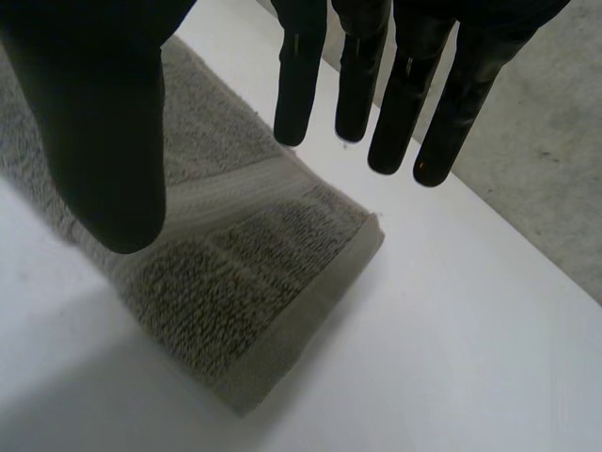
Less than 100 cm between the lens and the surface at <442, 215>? Yes.
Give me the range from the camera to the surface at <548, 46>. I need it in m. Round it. That's 0.51 m.
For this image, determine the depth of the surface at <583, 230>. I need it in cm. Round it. About 54 cm from the camera.
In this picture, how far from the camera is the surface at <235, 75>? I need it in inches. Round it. Somewhere near 20 in.
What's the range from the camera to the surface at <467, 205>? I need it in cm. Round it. It's roughly 55 cm from the lens.
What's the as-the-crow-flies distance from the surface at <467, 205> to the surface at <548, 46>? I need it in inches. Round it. Just about 10 in.
